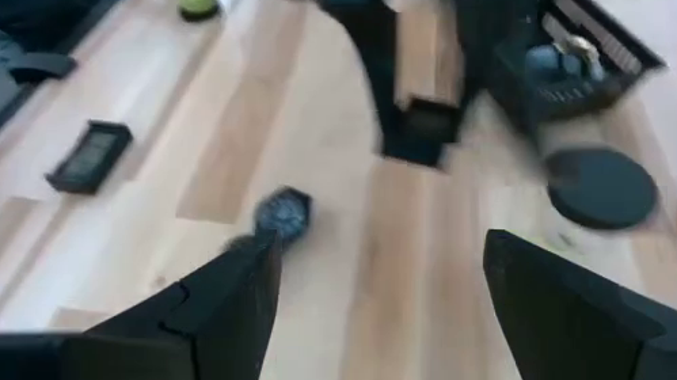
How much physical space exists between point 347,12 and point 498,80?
0.612 ft

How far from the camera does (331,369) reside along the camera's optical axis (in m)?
0.247

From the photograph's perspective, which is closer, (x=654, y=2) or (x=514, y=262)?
(x=514, y=262)

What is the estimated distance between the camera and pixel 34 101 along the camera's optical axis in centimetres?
40.0

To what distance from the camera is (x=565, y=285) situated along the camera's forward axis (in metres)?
0.076

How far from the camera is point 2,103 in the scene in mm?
396

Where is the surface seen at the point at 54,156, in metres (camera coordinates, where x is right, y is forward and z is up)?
(-0.228, 0.355, 0.027)

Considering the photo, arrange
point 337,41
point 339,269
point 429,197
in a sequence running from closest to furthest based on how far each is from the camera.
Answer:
point 339,269 → point 429,197 → point 337,41

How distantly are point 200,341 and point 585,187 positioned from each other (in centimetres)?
18.6

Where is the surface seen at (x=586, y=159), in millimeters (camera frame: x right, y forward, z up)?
(116, 204, 14)

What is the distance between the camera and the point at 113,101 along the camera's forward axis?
0.394 metres

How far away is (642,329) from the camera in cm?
6.2

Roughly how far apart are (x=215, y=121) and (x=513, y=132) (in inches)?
9.67

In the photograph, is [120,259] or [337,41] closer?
[120,259]

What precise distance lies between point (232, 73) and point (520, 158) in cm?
26.4

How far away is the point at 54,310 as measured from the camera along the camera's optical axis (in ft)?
0.903

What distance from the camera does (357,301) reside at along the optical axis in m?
0.271

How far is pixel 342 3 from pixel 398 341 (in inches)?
7.27

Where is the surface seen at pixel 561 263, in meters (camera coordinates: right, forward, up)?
(0.043, 0.085, -0.014)

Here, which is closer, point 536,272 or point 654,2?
point 536,272

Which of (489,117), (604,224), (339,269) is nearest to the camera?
(604,224)

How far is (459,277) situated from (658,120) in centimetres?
22.9

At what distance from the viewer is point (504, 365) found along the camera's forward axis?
0.245 meters
